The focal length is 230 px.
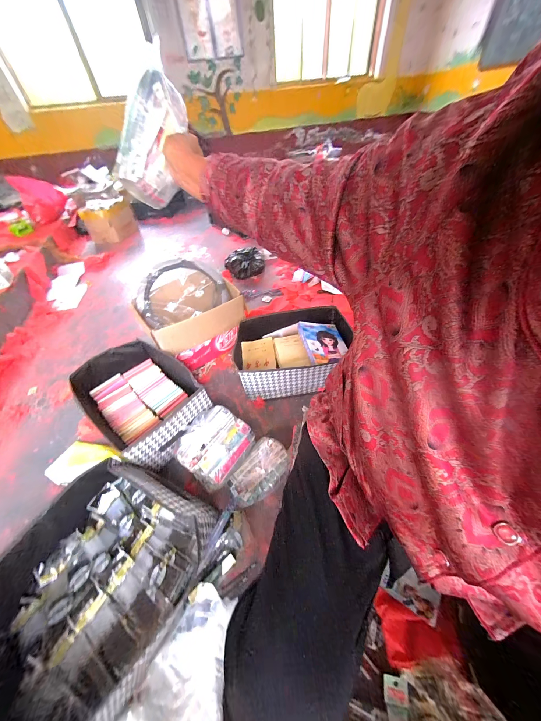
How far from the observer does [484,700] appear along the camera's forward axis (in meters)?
0.394

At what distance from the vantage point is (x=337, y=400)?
336 mm

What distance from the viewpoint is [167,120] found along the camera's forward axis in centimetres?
40.7

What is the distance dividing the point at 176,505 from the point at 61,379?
0.900m

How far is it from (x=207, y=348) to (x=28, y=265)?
161.1 cm

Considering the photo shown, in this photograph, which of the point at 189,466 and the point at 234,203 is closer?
the point at 234,203

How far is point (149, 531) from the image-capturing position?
0.585 meters

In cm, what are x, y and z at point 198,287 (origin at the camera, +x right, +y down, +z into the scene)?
(-33.9, -34.6, 110.2)

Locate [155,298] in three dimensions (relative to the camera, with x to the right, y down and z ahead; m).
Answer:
(-0.525, -0.284, 1.066)

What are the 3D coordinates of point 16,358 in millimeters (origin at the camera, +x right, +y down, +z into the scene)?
(-1246, -12, 1140)

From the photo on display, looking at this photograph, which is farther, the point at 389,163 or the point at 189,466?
the point at 189,466

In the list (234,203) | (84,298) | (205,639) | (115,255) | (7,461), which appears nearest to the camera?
(234,203)

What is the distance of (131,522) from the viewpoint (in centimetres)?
60.5

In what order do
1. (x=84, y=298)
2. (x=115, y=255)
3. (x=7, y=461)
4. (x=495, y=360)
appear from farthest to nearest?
(x=115, y=255)
(x=84, y=298)
(x=7, y=461)
(x=495, y=360)

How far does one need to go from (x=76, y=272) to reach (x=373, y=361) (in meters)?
2.308

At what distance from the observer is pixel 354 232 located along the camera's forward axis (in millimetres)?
188

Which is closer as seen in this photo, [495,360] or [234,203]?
[495,360]

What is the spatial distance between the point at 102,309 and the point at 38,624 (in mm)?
1387

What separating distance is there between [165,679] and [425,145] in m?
0.894

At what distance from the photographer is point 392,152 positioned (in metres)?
0.156

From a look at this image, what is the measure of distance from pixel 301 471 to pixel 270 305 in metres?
1.060

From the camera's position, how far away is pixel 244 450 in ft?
2.302

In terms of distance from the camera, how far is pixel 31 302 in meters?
1.464
